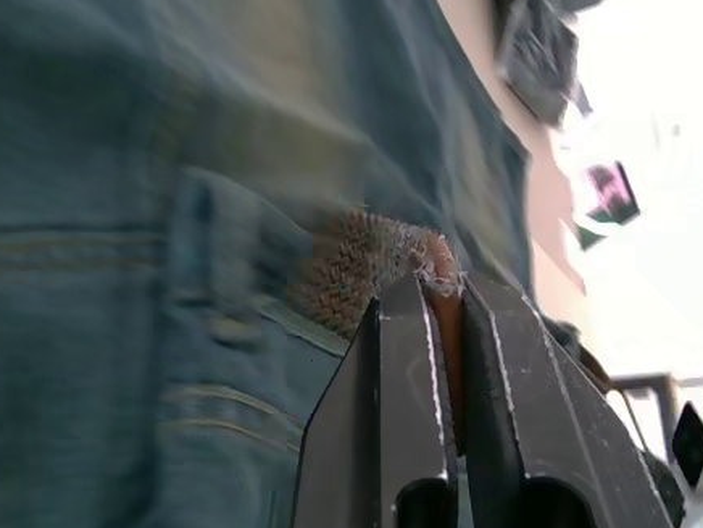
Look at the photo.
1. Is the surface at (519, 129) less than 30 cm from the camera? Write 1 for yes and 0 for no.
0
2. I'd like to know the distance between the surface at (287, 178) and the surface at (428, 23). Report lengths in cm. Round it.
About 23 cm apart.
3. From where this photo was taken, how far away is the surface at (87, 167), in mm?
The surface at (87, 167) sits about 161 mm away.
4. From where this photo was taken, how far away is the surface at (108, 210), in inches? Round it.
That's 6 in.
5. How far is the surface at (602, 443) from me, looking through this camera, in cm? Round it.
I'd say 6 cm.
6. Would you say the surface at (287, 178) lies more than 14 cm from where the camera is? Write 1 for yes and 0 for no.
1
